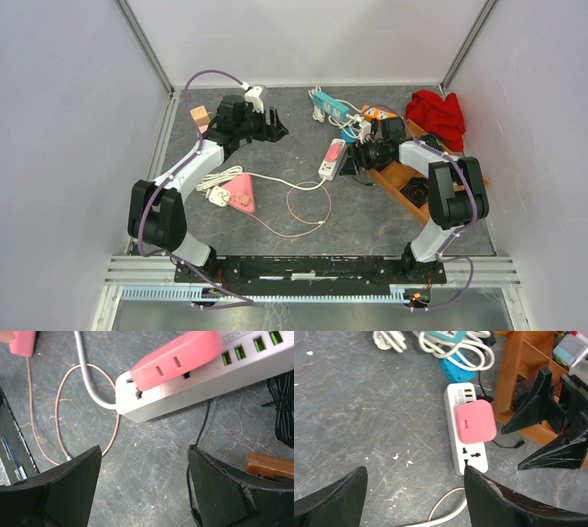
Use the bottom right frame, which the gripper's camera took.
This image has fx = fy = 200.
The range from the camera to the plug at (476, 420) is 32 centimetres.
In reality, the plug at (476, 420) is 6 centimetres wide.
